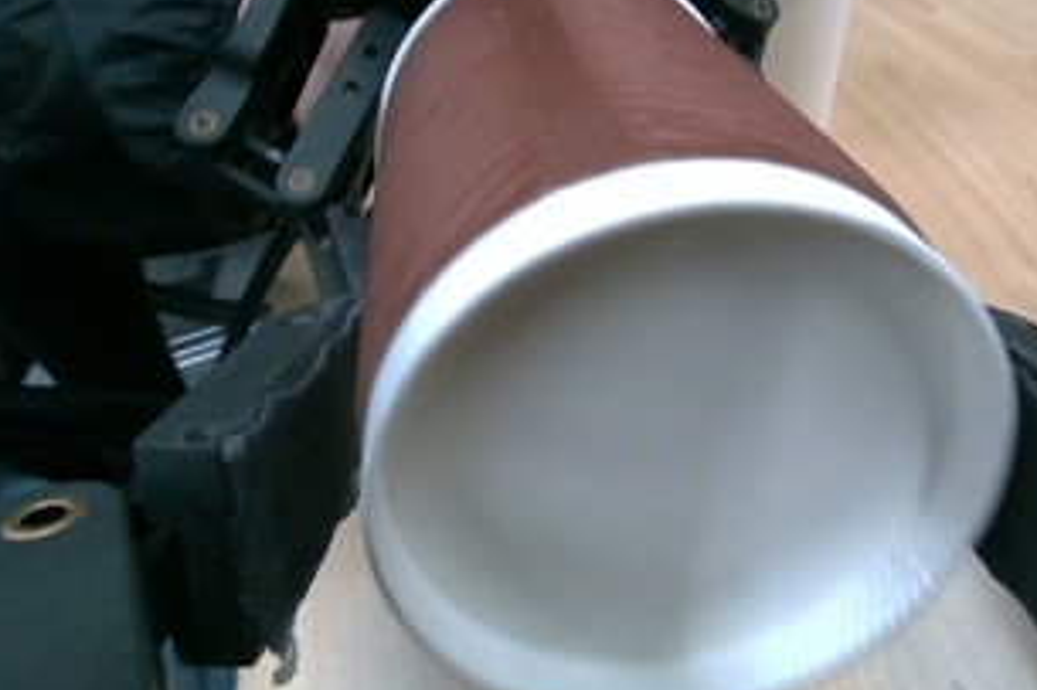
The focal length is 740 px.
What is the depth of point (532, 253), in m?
0.06
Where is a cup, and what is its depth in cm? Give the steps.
Pixel: (685, 378)
Endpoints: (365, 326), (991, 326)
Size in the image = 991 - 365 = 626 px
Physical size ≈ 6.0 cm
Depth = focal length · physical size / size in the image = 740 · 6.0 / 626 = 7.1 cm
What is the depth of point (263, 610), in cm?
6.9
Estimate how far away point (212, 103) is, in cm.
14.4
